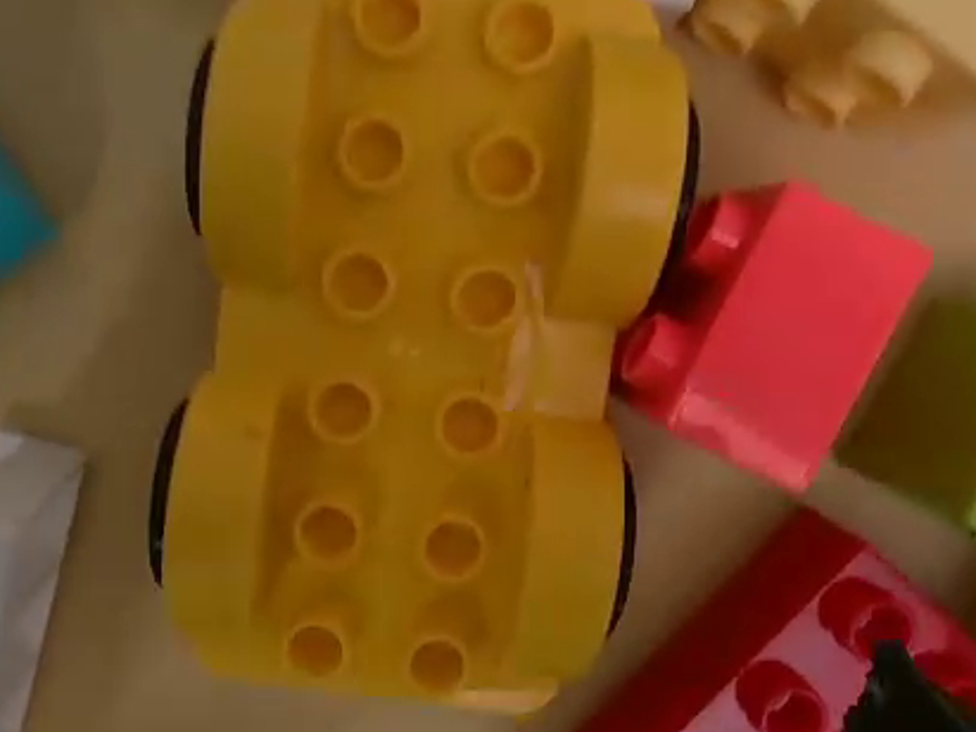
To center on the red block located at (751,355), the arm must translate right.
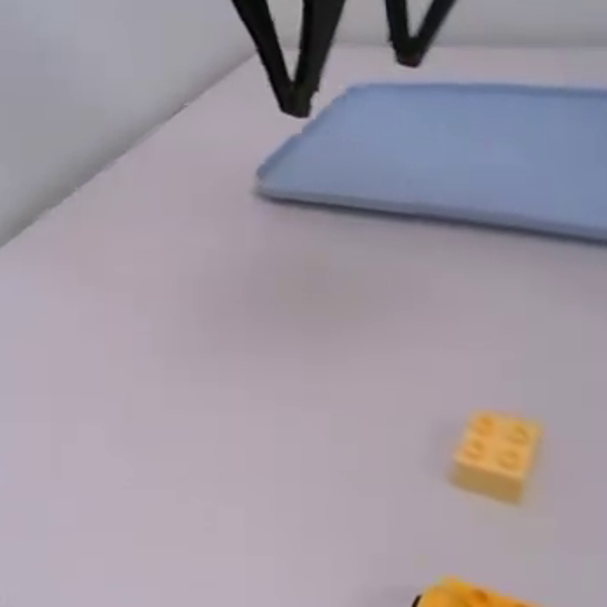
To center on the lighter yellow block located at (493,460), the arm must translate right.
